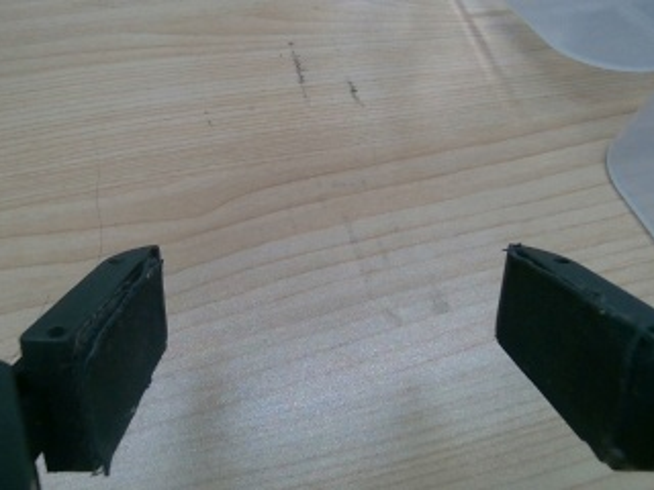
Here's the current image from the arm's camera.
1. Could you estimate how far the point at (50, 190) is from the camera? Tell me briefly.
Around 152 millimeters.
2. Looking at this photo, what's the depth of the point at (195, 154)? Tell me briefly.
It's 166 millimeters away.
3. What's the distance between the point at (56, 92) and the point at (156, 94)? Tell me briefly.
Somewhere around 43 millimeters.
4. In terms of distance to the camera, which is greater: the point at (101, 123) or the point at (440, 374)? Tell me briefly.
That would be the point at (101, 123).
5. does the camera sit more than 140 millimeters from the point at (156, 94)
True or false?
true
